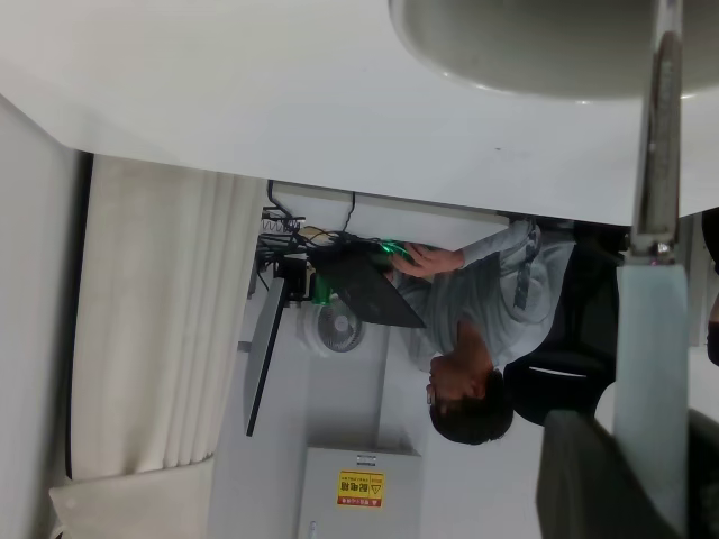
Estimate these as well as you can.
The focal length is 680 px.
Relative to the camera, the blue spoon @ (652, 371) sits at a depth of 10.8 cm.
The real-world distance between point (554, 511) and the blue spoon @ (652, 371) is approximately 2.8 cm.
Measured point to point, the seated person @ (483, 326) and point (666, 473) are 187.1 cm apart.
